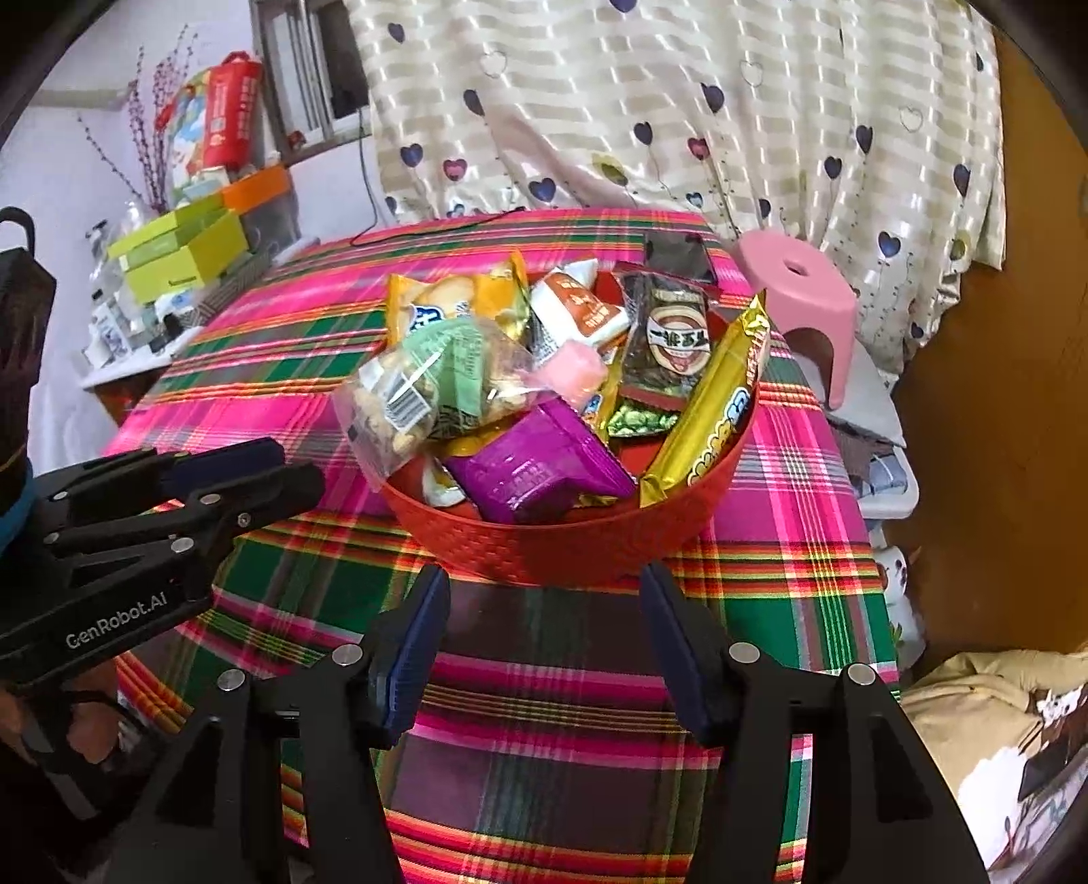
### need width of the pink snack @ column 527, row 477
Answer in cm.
4.2

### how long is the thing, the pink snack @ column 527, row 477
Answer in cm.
5.9

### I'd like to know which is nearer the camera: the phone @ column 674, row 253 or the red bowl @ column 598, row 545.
red bowl

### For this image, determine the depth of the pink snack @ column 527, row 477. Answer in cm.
16.5

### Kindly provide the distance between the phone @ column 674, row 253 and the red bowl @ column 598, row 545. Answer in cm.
38.9

